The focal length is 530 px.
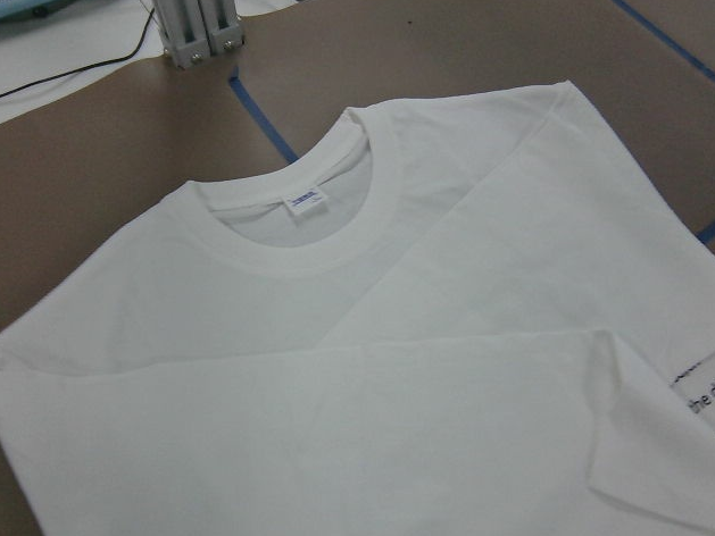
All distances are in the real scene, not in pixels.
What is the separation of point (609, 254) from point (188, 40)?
388mm

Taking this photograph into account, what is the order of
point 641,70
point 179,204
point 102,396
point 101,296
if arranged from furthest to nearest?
point 641,70
point 179,204
point 101,296
point 102,396

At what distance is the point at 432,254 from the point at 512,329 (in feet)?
0.26

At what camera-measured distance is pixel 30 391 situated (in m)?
0.34

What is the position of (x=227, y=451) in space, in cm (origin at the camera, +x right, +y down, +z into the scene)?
(-8.1, 11.5, 32.9)

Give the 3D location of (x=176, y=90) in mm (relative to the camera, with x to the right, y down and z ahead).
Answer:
(-158, -156, 463)

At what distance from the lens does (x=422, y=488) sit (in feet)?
1.06

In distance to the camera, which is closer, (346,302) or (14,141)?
(346,302)

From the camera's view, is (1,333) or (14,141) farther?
(14,141)

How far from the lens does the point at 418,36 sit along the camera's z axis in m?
0.51

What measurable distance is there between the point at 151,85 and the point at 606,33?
0.44 m

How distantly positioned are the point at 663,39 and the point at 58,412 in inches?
24.50

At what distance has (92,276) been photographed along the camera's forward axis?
38.0 centimetres

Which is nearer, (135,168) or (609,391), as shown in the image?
(609,391)

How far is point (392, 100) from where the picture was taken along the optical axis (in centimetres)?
47.0

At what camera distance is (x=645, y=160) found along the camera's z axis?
1.491 feet

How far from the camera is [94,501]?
31.4cm

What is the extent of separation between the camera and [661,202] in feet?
1.43

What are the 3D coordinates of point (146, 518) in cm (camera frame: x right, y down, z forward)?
(-12.4, 14.8, 31.0)

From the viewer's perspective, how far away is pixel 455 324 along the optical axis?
376mm

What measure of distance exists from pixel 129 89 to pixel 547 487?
452mm

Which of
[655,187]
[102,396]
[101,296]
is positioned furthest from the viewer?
[655,187]

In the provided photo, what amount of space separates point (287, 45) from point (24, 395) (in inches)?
14.19
